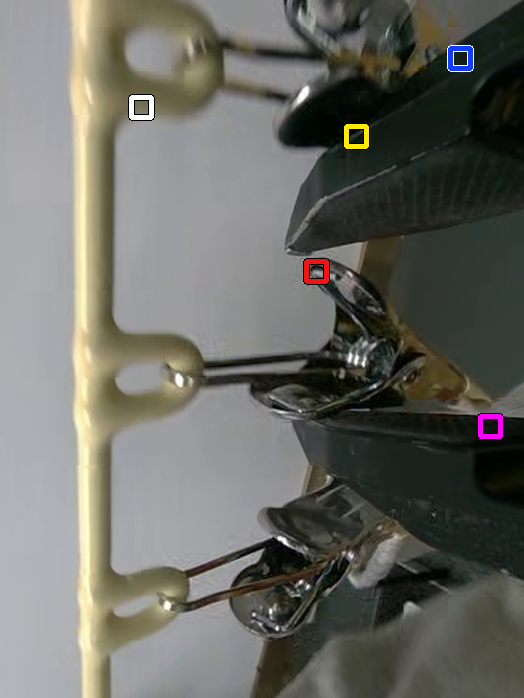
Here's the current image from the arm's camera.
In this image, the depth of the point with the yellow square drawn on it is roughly 7.5 cm.
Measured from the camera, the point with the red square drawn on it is 10.8 cm away.
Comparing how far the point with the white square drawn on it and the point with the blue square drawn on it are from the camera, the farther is the point with the white square drawn on it.
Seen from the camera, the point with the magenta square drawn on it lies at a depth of 6.9 cm.
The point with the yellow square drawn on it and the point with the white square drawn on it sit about 3.5 cm from each other.
